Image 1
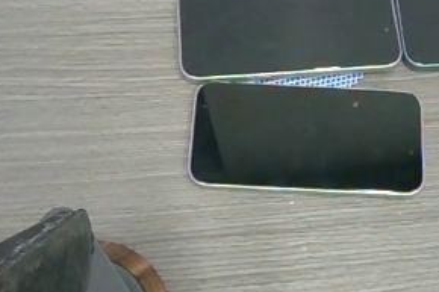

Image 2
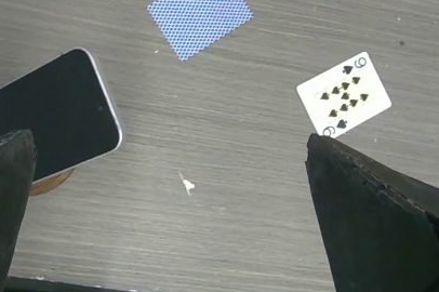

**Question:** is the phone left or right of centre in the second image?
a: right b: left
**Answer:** b

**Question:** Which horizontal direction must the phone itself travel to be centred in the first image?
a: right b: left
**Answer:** b

